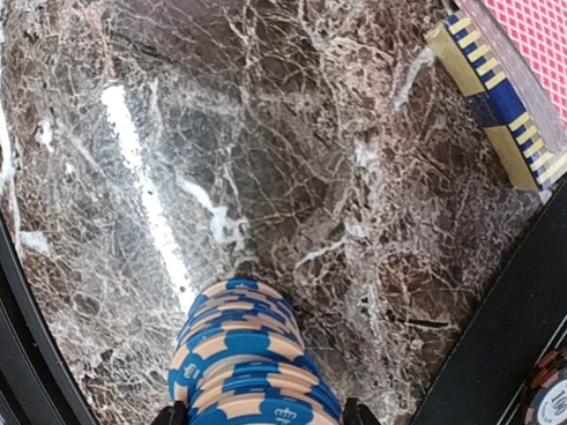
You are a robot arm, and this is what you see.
Let me know the depth of the spot at pixel [426, 166].
13.1 cm
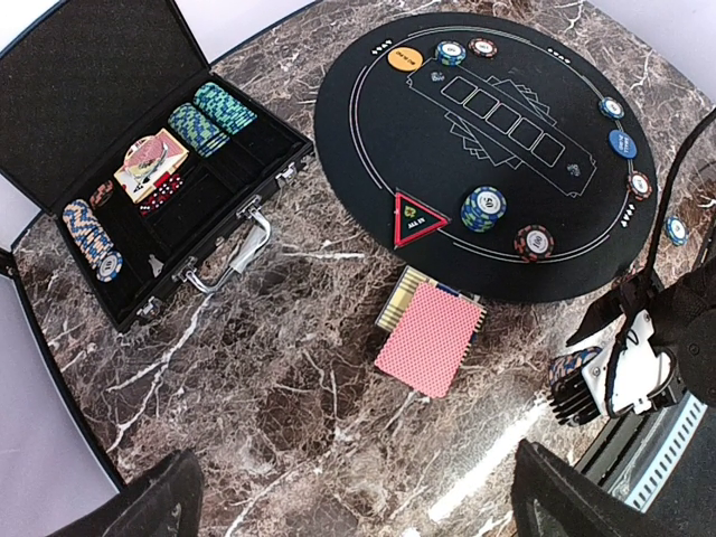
Let me know the depth of the spot at pixel [63, 338].
38.3 cm
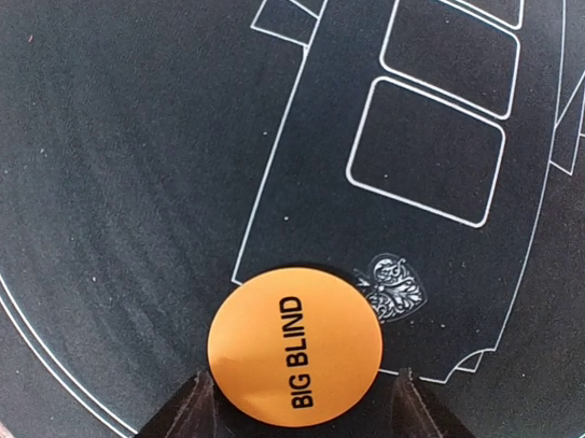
Let me know the depth of the spot at pixel [336, 28].
9.8 cm
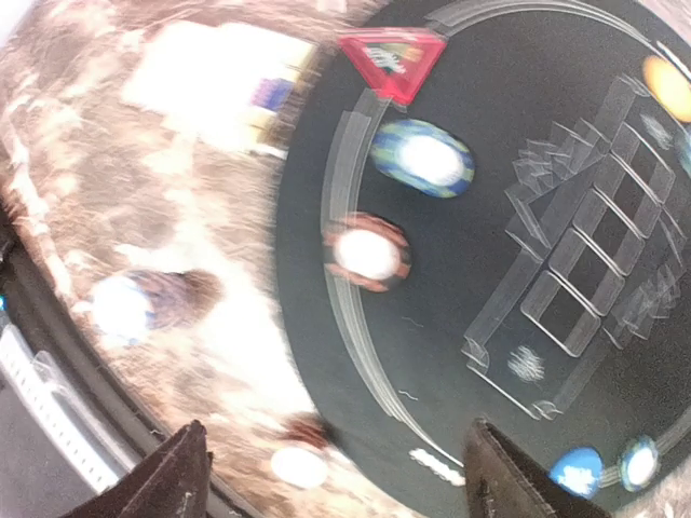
Let me know the depth of the spot at pixel [371, 346].
22.9 cm
